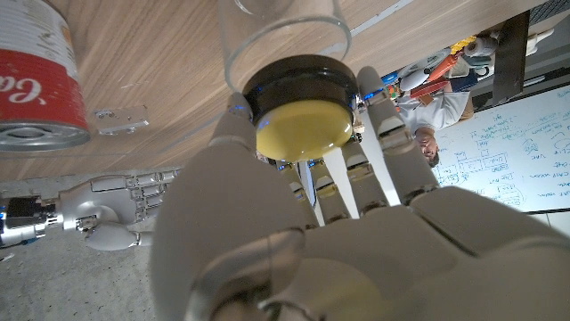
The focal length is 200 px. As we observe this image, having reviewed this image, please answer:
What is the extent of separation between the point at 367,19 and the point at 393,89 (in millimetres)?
648

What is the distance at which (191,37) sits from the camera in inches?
9.33

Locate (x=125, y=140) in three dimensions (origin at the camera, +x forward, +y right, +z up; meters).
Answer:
(0.479, -0.391, 0.067)

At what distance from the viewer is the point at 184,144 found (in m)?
0.636

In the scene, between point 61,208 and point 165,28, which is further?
point 61,208

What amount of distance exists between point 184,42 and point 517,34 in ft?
2.717

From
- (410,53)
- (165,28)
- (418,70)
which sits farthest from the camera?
(418,70)

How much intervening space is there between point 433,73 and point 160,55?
0.861 meters

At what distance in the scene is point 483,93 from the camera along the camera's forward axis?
4.839 ft

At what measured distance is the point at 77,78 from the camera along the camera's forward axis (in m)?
0.172

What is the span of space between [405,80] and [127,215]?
2.649ft

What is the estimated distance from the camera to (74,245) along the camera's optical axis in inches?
23.40

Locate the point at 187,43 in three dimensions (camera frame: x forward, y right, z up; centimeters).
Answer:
(24.3, -12.1, 14.4)

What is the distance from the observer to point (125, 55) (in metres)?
0.235

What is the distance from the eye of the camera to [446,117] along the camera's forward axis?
4.491ft

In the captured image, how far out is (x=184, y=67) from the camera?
28.3 centimetres

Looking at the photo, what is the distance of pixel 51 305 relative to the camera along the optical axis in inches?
20.94

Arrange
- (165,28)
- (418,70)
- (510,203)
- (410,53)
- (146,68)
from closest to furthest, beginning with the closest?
(165,28) → (146,68) → (410,53) → (418,70) → (510,203)

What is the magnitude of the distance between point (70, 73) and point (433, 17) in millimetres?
481

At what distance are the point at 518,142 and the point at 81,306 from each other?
2486 millimetres

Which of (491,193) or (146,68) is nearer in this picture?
(146,68)

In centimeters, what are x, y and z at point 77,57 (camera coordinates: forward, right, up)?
(22.0, -23.3, 11.6)
